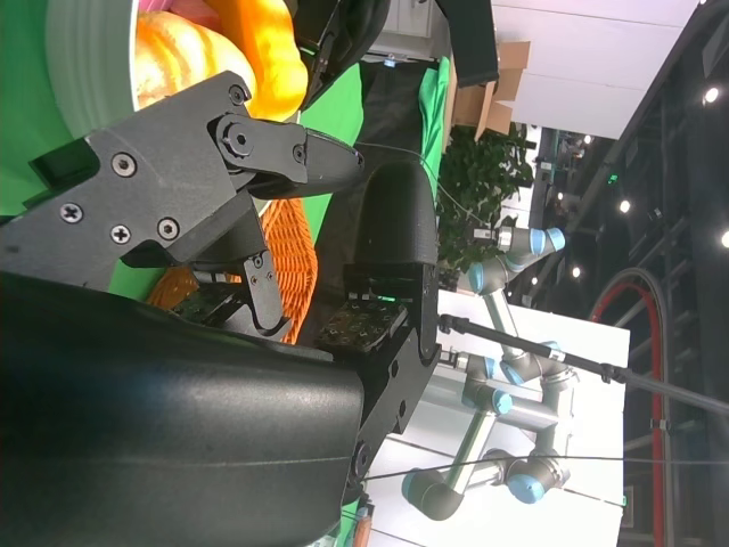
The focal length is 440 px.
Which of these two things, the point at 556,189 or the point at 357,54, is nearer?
the point at 357,54

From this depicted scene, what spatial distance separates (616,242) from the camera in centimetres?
549.8

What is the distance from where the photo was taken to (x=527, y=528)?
5.817 feet

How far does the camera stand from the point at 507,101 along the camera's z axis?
8.268 ft

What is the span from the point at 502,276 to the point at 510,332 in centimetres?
22.3

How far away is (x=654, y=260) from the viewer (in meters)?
4.573

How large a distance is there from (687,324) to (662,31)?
289.0cm

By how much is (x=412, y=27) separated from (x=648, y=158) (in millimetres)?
3874

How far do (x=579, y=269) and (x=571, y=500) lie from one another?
437.9 centimetres

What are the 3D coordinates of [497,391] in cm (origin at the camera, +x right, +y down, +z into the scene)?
(43.3, 39.9, 148.5)

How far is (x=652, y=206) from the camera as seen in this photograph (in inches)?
185.63

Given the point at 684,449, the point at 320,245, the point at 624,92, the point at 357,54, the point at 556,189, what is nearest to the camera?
the point at 357,54

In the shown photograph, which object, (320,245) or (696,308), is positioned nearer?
(320,245)

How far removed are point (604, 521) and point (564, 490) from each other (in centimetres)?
16.9

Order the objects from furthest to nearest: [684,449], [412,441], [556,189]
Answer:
[556,189] > [684,449] > [412,441]

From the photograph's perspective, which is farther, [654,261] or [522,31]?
[654,261]

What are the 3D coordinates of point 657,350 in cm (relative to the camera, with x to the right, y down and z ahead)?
(266.7, 71.9, 404.3)

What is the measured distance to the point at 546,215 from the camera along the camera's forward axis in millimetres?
5709

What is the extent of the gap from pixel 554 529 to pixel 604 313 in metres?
4.305

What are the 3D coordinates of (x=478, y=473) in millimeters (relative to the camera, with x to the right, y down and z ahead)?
(397, 721, 1581)

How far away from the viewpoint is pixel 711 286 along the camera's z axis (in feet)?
11.562

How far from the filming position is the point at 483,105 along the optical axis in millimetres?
2272

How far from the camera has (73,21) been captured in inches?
8.64
